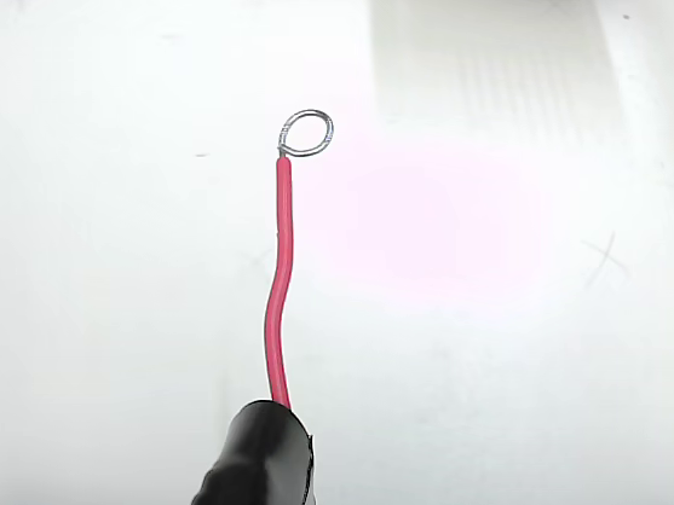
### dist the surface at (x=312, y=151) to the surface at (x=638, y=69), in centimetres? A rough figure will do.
around 13 cm

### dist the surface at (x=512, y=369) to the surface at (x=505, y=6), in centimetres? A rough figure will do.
around 15 cm

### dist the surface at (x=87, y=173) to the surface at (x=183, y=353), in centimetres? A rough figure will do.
around 8 cm

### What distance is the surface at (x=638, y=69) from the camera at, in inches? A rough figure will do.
around 12 in

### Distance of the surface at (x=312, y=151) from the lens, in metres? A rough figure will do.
around 0.28 m

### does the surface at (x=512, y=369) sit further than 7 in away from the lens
yep

